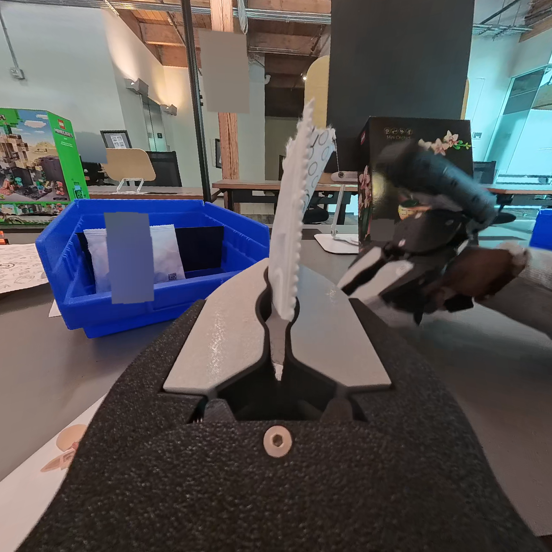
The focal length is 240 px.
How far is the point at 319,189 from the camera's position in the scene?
175.4 cm

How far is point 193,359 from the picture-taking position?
0.072 metres

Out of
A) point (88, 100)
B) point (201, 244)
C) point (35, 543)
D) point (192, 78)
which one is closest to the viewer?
point (35, 543)

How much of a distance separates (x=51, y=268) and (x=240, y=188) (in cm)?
168.2

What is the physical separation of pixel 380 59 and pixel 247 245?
472mm

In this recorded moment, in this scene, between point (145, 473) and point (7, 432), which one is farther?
point (7, 432)

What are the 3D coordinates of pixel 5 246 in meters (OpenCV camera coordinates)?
(-0.497, -0.053, 0.444)

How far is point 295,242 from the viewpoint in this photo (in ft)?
0.250

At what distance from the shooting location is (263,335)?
7.9cm

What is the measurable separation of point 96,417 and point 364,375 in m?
0.069

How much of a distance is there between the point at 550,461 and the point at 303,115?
0.818ft

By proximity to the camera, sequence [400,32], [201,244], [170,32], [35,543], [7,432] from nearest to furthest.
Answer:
[35,543] < [7,432] < [201,244] < [400,32] < [170,32]

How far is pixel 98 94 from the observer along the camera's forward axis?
12.527ft

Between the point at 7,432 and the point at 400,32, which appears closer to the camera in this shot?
the point at 7,432

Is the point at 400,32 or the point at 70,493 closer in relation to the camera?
the point at 70,493

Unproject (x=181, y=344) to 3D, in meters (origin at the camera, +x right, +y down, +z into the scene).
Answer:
(-0.030, 0.022, 0.077)

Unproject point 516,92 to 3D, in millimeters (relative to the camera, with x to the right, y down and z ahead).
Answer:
(4210, -3209, 4120)

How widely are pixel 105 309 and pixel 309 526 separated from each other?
239 millimetres

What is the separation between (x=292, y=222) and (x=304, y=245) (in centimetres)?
50.5

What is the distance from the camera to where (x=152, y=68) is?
503.1cm

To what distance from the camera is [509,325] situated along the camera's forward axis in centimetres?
28.7

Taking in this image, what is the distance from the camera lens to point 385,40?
0.461m

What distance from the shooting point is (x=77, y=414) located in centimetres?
17.2
